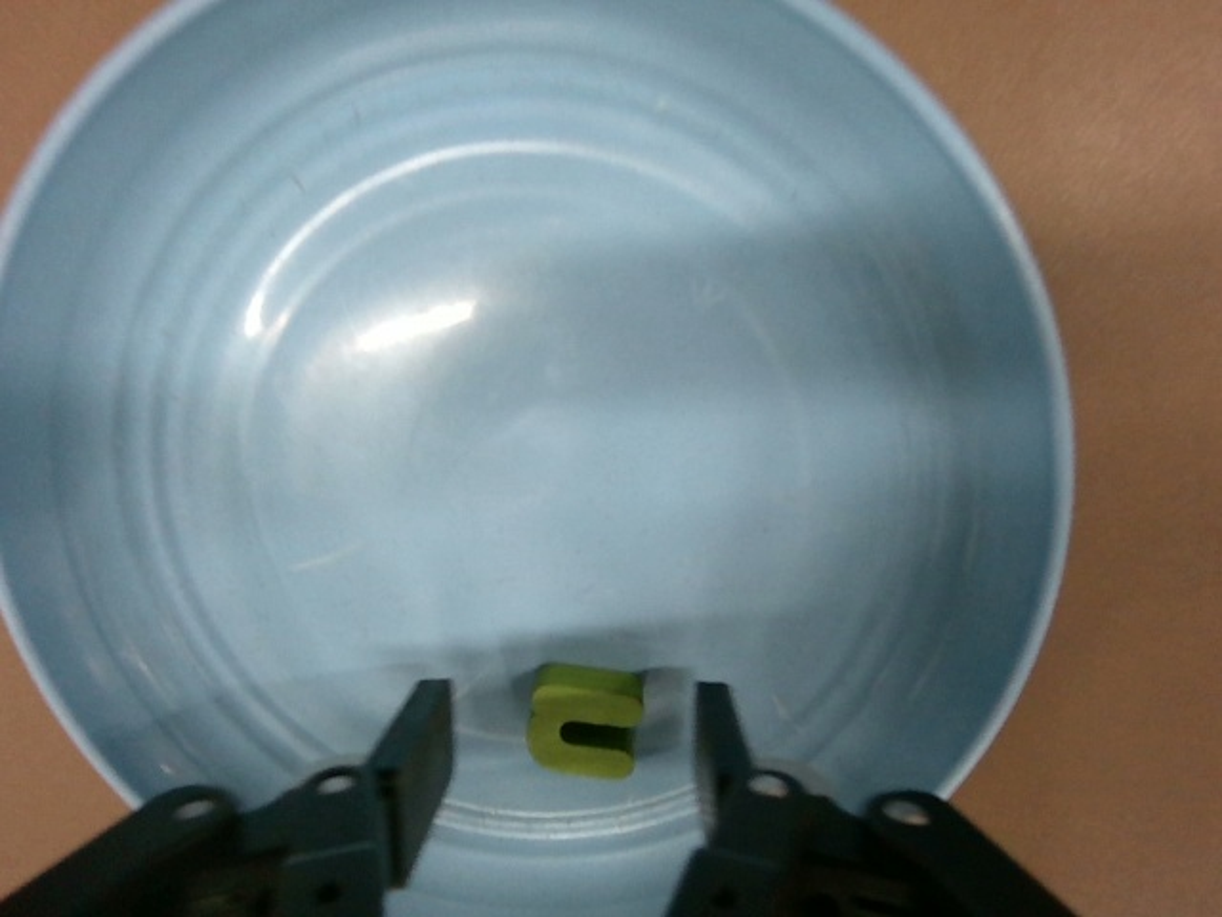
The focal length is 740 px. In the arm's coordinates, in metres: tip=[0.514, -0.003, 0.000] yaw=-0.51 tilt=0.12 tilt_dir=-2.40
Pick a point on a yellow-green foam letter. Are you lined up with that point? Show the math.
Yellow-green foam letter: at (585, 721)
Where the gripper would land: (570, 746)
Gap right in the picture ≈ 0.004 m
Gap up in the picture ≈ 0.009 m
Picture right, in the arm's axes = (cos(yaw), sin(yaw)) = (cos(-0.51), sin(-0.51)) = (0.873, -0.488)
Picture up, in the arm's axes = (-sin(yaw), cos(yaw)) = (0.488, 0.873)
Move = gap right * picture right + gap up * picture up = 0.004 * (0.873, -0.488) + 0.009 * (0.488, 0.873) = (0.008, 0.006) m
Goal = tip + move = (0.514, -0.003) + (0.008, 0.006) = (0.522, 0.003) m
Distance to move = sqrt(0.008^2 + 0.006^2) = 0.010 m
Lined up (within 0.02 m)? 0.010 < 0.02, so yes
